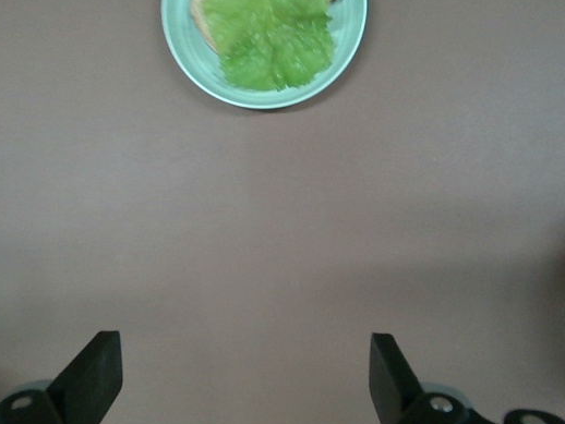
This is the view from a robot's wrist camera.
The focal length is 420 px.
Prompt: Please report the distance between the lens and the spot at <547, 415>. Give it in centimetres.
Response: 10.0 cm.

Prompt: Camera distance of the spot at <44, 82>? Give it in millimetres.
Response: 431 mm.

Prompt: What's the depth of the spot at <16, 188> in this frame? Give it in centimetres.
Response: 44.1 cm.

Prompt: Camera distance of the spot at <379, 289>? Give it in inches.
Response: 17.1 in.

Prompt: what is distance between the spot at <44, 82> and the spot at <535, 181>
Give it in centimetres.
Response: 51.2 cm.

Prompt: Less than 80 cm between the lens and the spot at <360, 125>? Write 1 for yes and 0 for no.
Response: 1

